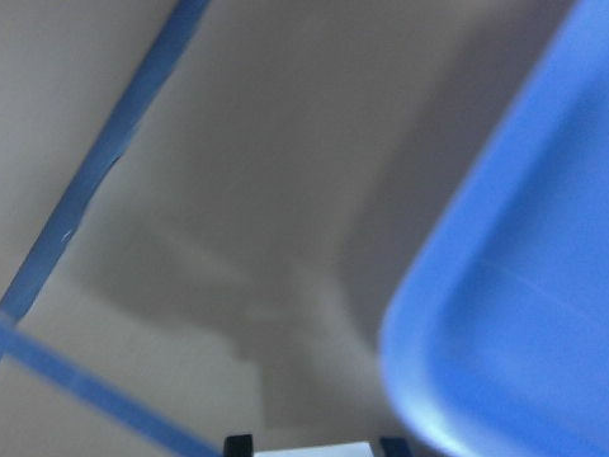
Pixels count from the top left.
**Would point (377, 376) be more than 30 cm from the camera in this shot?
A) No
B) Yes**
A

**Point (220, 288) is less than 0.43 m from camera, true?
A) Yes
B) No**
A

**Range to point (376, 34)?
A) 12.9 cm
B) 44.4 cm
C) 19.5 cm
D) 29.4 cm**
C

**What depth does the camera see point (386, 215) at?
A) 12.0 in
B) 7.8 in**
B

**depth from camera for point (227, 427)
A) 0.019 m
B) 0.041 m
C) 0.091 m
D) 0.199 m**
D

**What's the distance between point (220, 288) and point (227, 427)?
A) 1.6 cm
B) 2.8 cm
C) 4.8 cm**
C

